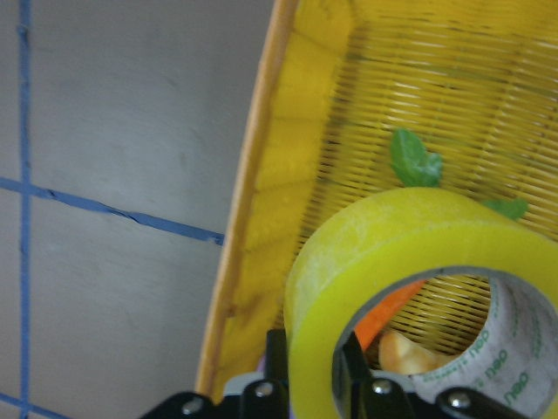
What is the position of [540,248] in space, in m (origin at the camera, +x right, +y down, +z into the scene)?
(0.078, 0.013, 0.122)

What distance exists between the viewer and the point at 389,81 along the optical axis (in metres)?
0.264

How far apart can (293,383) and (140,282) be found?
0.833 ft

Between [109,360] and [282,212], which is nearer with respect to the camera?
[282,212]

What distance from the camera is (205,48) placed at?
0.955ft

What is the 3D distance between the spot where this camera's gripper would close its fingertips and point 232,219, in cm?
10.7

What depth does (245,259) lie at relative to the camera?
259 millimetres

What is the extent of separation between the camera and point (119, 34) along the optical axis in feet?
0.991

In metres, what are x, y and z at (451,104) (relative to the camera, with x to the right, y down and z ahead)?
(0.108, -0.066, 0.261)

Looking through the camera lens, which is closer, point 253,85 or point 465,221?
point 465,221

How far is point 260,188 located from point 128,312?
205 mm

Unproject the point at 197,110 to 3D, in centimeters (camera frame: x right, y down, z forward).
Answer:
(-6.6, -7.3, 30.4)

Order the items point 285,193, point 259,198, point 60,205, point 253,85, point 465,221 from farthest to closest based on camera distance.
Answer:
point 60,205 > point 253,85 > point 285,193 > point 259,198 > point 465,221

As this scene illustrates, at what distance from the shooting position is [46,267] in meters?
0.372

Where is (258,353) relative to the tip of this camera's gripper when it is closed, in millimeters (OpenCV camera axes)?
(-31, 57, 161)

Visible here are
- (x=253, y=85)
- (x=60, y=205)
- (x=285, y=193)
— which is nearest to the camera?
(x=285, y=193)

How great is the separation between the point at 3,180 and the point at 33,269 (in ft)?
0.281

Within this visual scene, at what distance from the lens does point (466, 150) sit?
10.48 inches

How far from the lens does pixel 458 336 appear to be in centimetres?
28.9

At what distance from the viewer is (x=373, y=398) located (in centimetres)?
10.8

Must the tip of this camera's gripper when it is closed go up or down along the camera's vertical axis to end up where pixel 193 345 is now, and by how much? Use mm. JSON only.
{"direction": "down", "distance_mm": 63}

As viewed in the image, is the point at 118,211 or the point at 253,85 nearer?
the point at 253,85

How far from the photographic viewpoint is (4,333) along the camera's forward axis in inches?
15.97

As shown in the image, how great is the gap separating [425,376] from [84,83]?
0.315 m

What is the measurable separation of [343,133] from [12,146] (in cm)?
28.5

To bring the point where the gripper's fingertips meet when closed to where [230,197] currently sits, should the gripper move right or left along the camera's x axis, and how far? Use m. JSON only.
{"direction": "left", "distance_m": 0.053}

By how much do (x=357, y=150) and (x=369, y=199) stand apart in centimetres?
12.9
